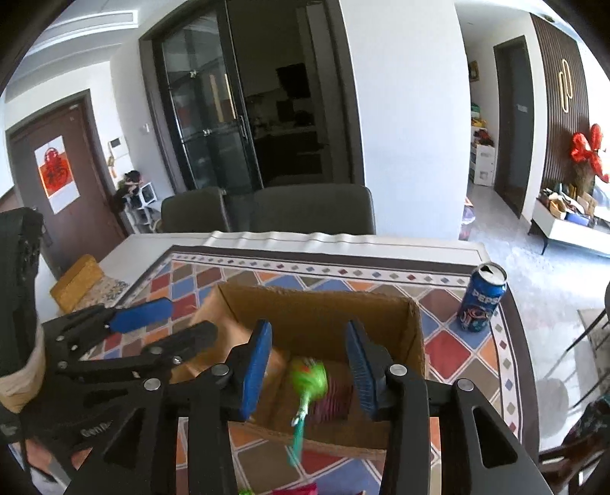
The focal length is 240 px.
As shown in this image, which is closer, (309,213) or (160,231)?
(309,213)

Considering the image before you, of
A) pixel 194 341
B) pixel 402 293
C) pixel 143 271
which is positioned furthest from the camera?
pixel 143 271

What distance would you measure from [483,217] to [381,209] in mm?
1520

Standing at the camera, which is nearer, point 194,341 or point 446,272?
point 194,341

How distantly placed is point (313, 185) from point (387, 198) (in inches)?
30.11

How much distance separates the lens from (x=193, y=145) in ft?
5.04

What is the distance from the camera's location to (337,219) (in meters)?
0.63

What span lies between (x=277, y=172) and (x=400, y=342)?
350.4 cm

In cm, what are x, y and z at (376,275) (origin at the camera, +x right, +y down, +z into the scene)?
(14.0, 2.7, 46.7)

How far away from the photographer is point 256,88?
9.098 feet

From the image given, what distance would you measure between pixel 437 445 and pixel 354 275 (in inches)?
13.97

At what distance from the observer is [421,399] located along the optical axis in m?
0.06

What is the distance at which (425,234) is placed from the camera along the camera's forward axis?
4.292 feet

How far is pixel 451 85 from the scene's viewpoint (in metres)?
0.74

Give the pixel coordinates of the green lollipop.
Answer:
(310,377)

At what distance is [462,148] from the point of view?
3.030ft

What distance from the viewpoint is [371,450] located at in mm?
113

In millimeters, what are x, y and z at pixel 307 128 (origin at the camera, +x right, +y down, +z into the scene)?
(-5, -1834, 2838)
